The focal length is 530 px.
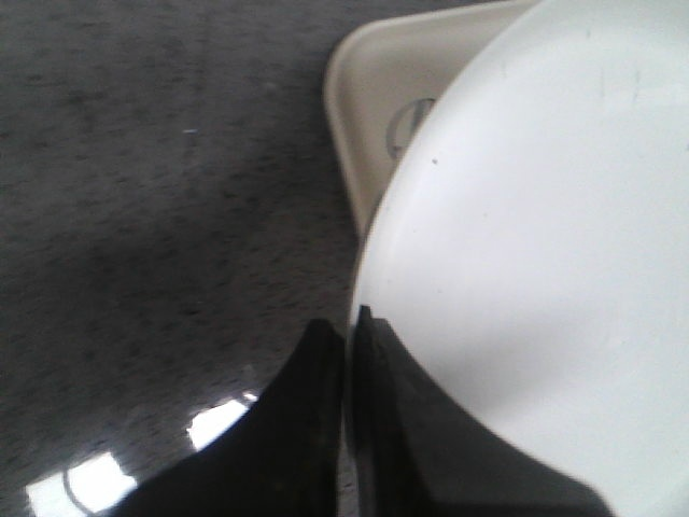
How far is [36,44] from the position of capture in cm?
21.1

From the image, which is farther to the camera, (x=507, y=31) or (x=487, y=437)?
(x=507, y=31)

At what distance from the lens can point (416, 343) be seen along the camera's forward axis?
0.456 feet

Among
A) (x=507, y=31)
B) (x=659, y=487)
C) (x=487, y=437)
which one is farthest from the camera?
(x=659, y=487)

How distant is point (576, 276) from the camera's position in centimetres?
15.1

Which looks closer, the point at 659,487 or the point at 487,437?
the point at 487,437

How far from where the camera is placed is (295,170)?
0.24m

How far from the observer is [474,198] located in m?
0.14

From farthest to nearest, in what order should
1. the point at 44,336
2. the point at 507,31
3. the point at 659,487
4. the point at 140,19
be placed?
the point at 140,19
the point at 44,336
the point at 659,487
the point at 507,31

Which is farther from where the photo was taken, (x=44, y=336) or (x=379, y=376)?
(x=44, y=336)

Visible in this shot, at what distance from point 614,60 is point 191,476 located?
139mm

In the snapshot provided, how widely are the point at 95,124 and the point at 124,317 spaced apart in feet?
0.26

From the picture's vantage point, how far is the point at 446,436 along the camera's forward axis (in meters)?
0.07

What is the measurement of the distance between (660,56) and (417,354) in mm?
104

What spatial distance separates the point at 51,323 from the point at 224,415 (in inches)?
2.95

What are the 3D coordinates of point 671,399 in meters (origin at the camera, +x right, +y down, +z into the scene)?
(0.105, 0.053, 0.171)

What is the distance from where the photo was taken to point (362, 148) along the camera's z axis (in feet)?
0.80

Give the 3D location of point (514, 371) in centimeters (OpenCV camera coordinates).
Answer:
(4.8, 3.9, 15.1)

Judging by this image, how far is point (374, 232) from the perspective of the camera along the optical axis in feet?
0.42

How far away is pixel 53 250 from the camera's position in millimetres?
204

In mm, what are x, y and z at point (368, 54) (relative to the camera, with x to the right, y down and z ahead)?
(11, -84, 248)

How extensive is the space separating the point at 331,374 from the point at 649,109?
117 mm

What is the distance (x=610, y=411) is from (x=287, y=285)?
0.13 m
